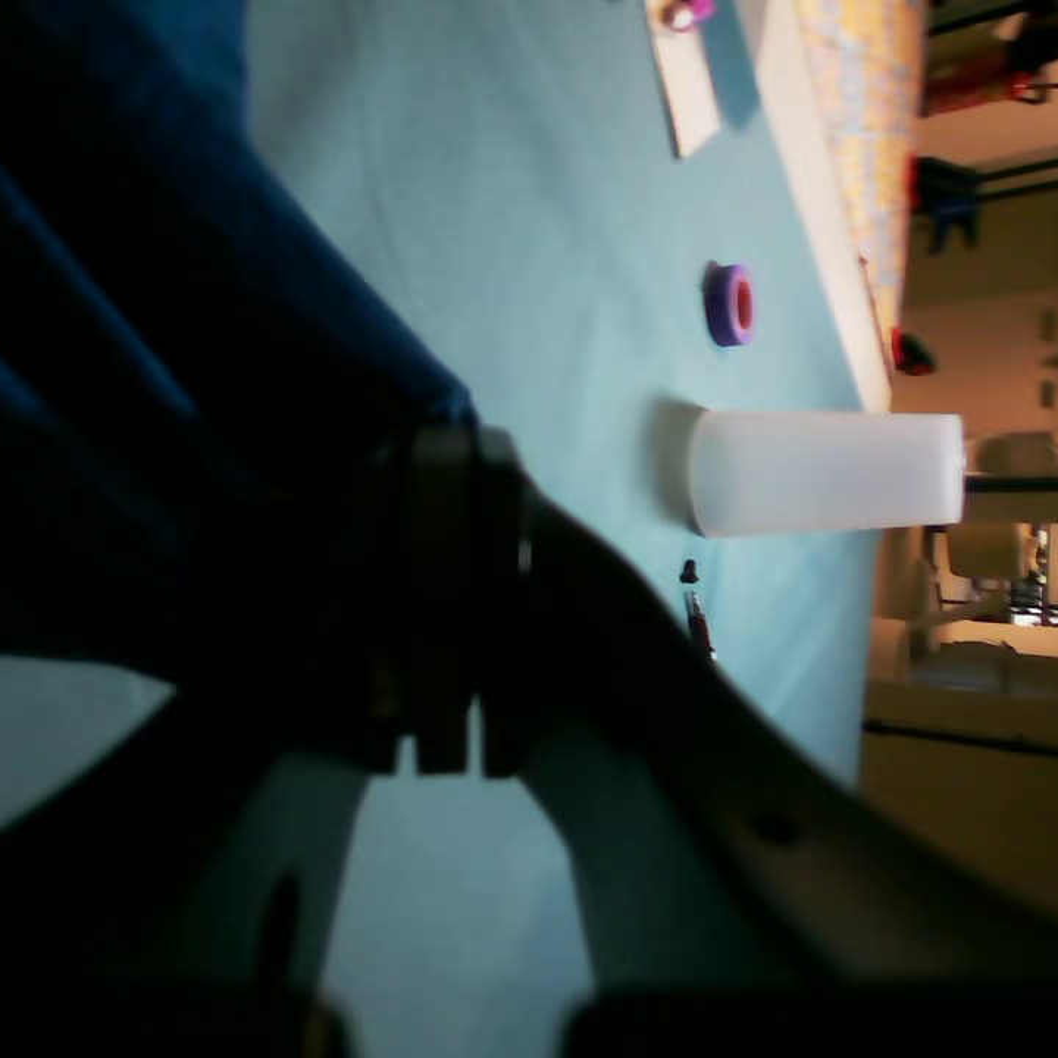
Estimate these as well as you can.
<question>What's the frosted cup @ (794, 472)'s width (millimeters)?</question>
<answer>I'd say 65 mm.</answer>
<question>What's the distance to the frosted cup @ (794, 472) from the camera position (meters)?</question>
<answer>0.445 m, roughly.</answer>
